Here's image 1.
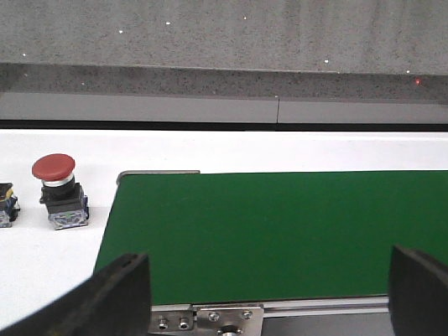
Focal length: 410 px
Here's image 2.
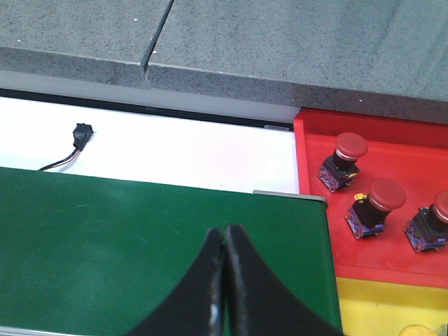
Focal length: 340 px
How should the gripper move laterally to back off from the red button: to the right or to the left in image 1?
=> right
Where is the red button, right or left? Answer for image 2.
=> right
